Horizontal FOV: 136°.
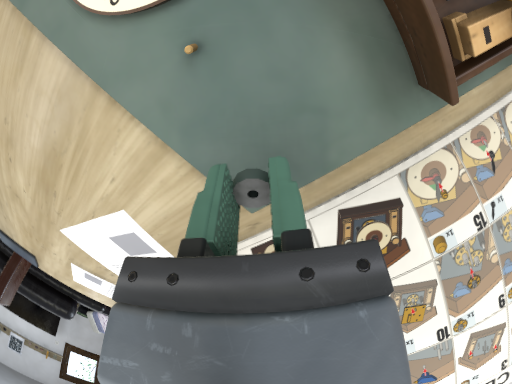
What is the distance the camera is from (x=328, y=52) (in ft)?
0.355

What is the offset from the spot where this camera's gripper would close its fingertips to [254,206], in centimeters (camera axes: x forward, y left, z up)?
(0.3, -0.1, -1.3)

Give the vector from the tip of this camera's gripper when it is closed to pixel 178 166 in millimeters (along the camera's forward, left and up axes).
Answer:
(52, 67, 18)

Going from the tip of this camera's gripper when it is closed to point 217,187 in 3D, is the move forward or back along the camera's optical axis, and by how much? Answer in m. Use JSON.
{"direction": "back", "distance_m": 0.026}

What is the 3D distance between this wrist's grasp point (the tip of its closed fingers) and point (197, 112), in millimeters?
64

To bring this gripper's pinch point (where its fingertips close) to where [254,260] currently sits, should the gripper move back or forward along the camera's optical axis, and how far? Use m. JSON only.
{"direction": "back", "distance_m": 0.066}

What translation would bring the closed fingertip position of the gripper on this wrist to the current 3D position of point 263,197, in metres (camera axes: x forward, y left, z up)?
(-0.003, -0.006, -0.008)

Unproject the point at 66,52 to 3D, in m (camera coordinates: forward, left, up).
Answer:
(0.092, 0.141, 0.104)

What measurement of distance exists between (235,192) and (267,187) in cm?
1.9

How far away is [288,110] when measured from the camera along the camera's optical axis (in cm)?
13.8

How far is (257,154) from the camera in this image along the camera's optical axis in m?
0.163

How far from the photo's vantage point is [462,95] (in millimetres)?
111

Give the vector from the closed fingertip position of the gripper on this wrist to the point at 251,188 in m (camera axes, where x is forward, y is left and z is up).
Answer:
(-0.008, 0.001, -0.002)

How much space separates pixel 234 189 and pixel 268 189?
2.0cm

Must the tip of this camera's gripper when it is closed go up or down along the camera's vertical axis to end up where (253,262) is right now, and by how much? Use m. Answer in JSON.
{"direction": "down", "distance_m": 0.026}

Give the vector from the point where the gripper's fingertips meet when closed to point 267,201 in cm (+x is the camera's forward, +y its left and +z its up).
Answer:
(0.0, -0.9, -1.0)

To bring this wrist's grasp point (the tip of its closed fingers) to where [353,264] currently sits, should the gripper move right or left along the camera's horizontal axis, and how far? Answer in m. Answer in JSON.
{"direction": "right", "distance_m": 0.031}

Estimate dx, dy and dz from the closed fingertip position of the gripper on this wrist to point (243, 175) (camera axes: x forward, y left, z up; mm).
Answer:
(-9, 5, 5)

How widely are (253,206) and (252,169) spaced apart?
0.95 inches

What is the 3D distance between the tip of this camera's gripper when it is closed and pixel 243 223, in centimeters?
11.5
